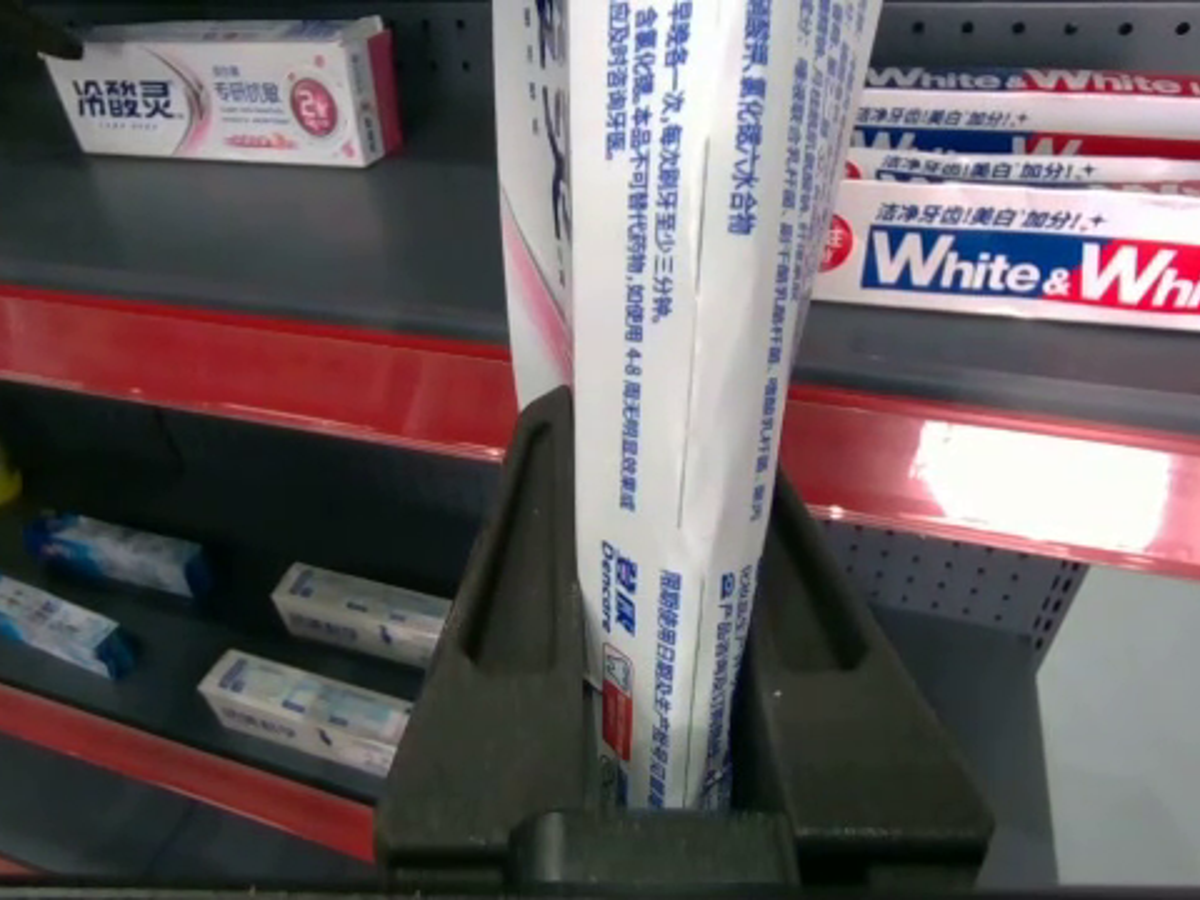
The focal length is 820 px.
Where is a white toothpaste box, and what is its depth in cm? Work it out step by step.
Location: (358, 613)
Edges: (349, 646), (365, 581)
Span in pixels = √((365 - 349)² + (646 - 581)²) = 67 px
Real span ≈ 5.9 cm
Distance = focal length · real span / span in pixels = 820 · 5.9 / 67 = 72.2 cm
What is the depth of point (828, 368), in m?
0.254
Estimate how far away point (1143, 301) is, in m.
0.253
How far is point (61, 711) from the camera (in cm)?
74.6
